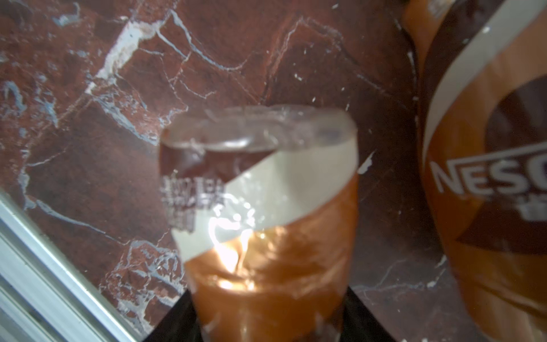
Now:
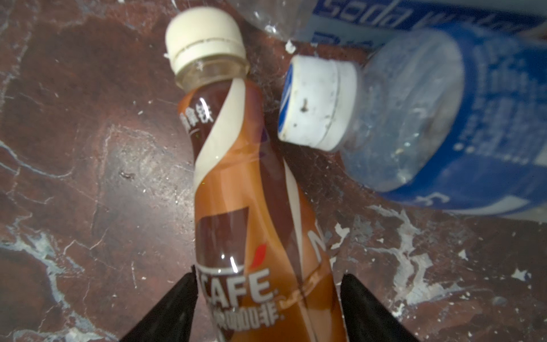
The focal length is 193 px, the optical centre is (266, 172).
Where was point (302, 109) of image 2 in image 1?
out of view
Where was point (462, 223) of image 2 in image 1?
out of view
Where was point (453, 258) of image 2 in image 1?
out of view
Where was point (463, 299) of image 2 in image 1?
out of view
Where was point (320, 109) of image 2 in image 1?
out of view
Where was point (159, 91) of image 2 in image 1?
out of view
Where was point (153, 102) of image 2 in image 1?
out of view
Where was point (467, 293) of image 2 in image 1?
out of view
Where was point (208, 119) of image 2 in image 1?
out of view
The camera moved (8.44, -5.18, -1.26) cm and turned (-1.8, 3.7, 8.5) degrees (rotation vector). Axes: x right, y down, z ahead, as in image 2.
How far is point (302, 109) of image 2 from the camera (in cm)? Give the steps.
Match in image 1: out of view, so can't triangulate
Estimated depth ≈ 6.3 cm
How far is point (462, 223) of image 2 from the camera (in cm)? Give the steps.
Match in image 1: out of view, so can't triangulate
Estimated depth ≈ 12.8 cm
